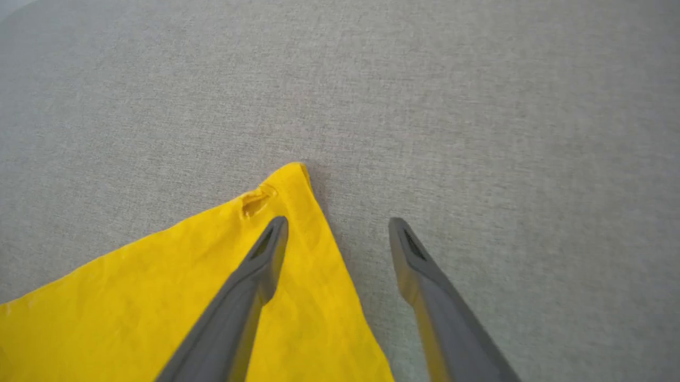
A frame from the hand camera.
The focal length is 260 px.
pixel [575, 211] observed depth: 5.0 in.
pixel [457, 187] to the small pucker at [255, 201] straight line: 4.5 in.
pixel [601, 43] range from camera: 6.2 in.
